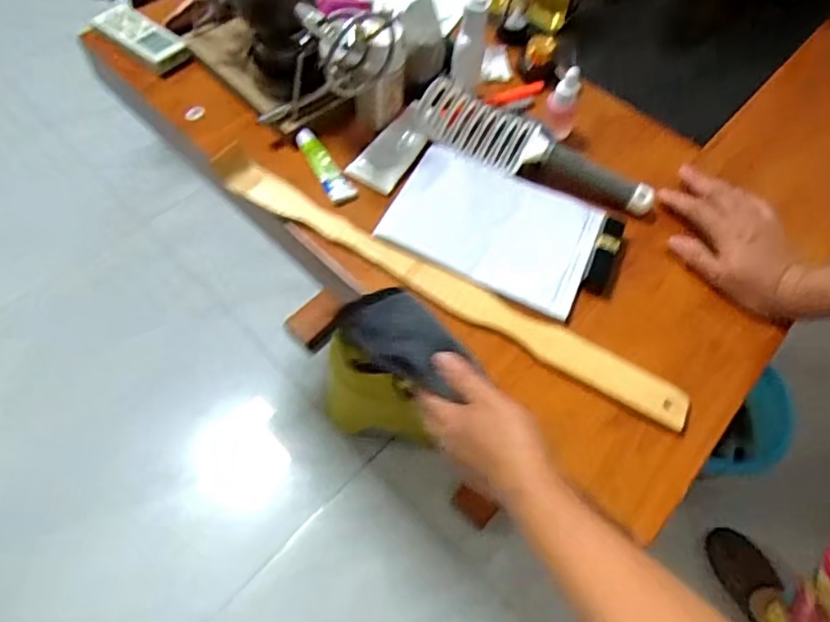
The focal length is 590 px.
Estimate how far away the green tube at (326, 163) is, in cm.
59.3
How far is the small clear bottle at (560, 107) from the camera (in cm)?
62.9
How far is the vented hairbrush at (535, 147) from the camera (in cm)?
60.8
